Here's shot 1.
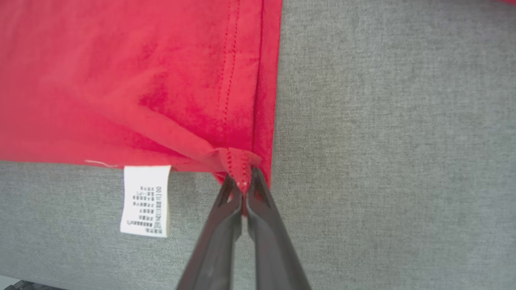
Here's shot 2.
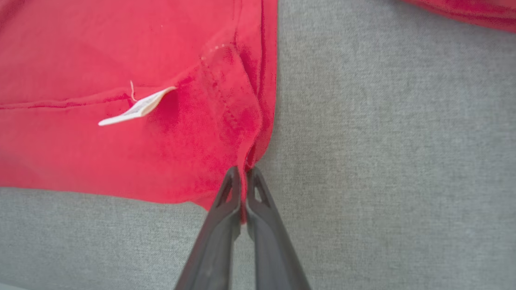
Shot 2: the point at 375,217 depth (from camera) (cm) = 12.3
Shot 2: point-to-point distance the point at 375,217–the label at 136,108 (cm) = 14.6
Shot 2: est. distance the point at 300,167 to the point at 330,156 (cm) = 1.7
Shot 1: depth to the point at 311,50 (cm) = 11.2
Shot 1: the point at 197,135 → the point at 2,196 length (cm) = 15.1
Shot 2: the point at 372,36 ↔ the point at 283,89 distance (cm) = 5.9
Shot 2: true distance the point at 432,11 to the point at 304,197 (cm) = 12.2
